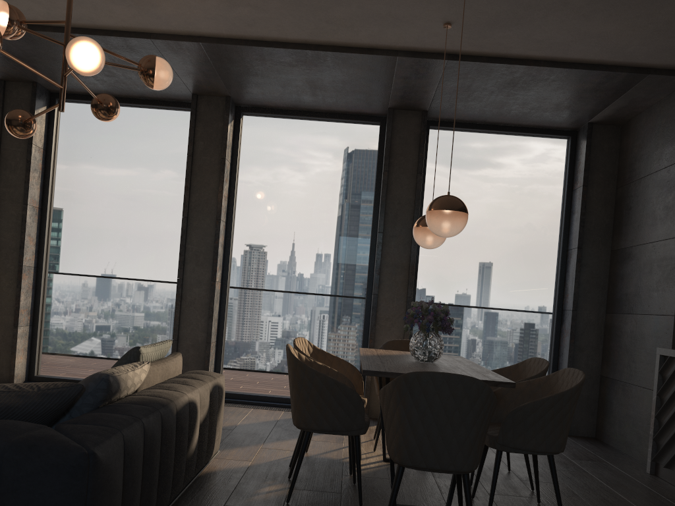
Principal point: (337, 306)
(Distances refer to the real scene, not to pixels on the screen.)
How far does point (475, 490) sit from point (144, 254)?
4.11 metres

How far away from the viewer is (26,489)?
1.79 meters

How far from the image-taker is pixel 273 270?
594 centimetres

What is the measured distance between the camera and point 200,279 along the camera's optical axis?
5.70 meters

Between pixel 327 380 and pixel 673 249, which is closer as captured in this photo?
pixel 327 380

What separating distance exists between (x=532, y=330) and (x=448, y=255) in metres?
1.13

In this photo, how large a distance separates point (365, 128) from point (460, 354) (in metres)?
2.50

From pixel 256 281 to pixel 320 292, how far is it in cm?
67

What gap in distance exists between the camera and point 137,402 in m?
2.53

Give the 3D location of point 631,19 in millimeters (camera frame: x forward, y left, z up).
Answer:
(3726, -1884, 1837)

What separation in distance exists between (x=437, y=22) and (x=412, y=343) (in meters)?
2.21

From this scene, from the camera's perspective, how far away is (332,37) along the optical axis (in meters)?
4.33

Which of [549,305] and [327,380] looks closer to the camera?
[327,380]

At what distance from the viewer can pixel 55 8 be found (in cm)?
422

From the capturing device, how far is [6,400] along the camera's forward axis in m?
2.13

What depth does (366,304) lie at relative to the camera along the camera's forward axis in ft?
19.3

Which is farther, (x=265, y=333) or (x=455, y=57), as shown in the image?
(x=265, y=333)

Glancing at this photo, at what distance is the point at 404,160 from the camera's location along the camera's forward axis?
5.64m

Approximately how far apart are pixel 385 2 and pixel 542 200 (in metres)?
2.88

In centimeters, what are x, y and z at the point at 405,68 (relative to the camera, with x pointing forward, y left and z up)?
(466, -54, 190)

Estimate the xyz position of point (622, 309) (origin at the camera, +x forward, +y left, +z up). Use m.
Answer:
(5.26, -2.57, -0.03)

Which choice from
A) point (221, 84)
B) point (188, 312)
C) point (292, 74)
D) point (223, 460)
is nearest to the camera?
point (223, 460)

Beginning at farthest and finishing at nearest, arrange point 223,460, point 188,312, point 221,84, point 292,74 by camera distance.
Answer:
point 188,312 > point 221,84 > point 292,74 > point 223,460
